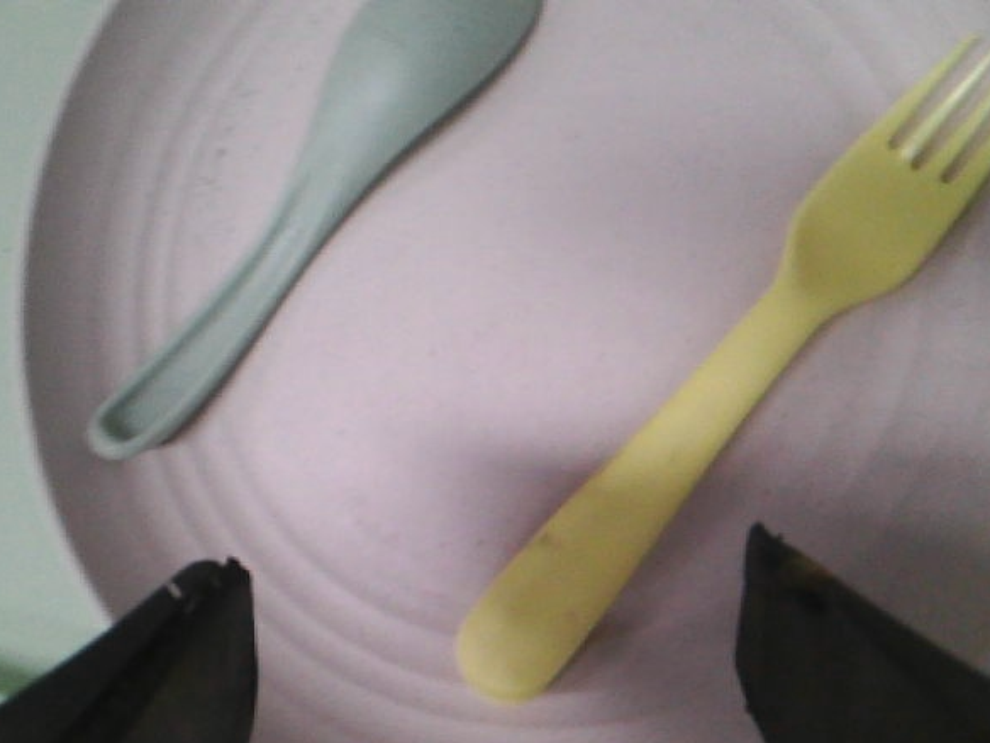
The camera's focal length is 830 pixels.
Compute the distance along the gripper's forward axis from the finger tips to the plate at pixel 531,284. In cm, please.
Approximately 8.5 centimeters.
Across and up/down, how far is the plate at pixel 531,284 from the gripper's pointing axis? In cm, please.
The gripper should go 0.9 centimeters to the right and 2.7 centimeters up.
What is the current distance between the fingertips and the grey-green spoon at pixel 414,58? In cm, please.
12.1 centimeters from the fingertips.
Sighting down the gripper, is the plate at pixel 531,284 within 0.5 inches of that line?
no
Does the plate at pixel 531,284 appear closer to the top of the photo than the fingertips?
Yes.
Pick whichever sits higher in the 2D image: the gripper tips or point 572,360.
Point 572,360 is higher in the 2D image.
